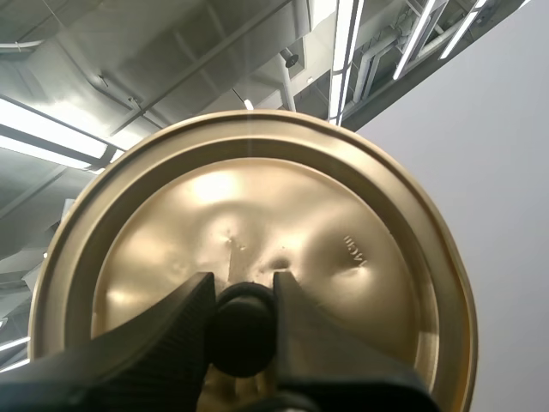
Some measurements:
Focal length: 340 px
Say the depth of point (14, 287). Approximately 2.075 m.
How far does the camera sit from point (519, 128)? Point (519, 128) sits about 0.317 m away.
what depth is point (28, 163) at Roughly 1.143 m.
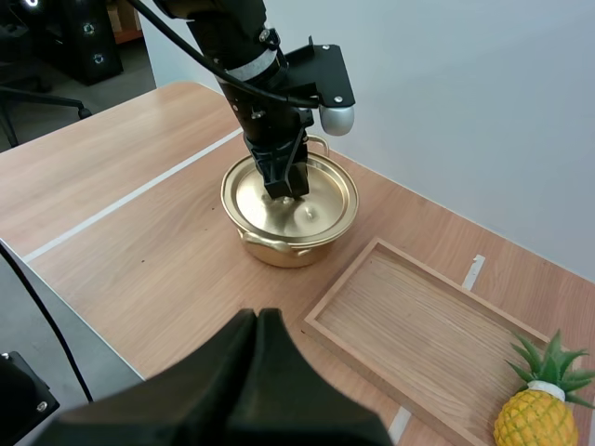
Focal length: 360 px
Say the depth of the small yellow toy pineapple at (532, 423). Approximately 0.300 m.
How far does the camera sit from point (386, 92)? Point (386, 92) sits about 0.513 m away.
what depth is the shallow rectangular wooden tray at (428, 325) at Roughly 0.414 m.
